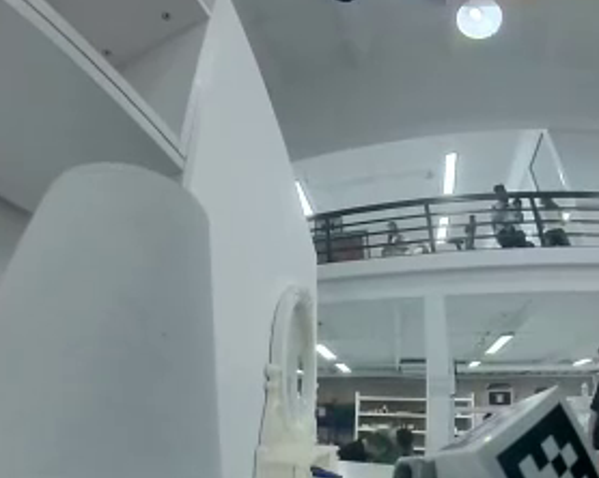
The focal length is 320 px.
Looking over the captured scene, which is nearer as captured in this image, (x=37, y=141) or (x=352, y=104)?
(x=37, y=141)

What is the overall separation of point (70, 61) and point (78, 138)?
86mm

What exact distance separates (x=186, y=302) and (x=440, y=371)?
3405 millimetres

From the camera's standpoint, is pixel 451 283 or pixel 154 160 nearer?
pixel 154 160

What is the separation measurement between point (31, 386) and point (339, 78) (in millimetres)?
5489

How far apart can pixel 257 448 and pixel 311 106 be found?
16.181ft

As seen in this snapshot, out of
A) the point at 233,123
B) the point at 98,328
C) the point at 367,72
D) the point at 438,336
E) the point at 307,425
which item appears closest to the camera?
the point at 98,328

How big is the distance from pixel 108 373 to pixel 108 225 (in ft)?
0.229

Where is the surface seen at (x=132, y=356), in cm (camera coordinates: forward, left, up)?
(10.8, 6.4, -4.3)

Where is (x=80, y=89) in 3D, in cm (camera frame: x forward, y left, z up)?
(23.7, 16.8, 13.6)

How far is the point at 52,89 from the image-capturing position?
229 millimetres

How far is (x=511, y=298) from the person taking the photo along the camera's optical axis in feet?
11.374

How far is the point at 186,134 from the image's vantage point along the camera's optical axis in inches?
14.16

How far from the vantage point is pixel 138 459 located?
88 mm

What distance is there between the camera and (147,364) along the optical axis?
0.111 metres

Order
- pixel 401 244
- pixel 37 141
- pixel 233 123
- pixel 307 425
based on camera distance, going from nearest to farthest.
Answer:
pixel 37 141 < pixel 233 123 < pixel 307 425 < pixel 401 244

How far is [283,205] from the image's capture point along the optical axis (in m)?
1.564

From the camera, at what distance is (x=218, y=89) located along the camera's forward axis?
107.0 centimetres

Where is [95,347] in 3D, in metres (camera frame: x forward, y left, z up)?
(0.102, 0.076, -0.037)

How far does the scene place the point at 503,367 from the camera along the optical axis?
15.711 ft

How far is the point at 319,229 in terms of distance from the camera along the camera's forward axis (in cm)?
433.8

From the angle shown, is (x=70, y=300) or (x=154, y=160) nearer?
(x=70, y=300)

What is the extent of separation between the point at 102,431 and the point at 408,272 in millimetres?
3720
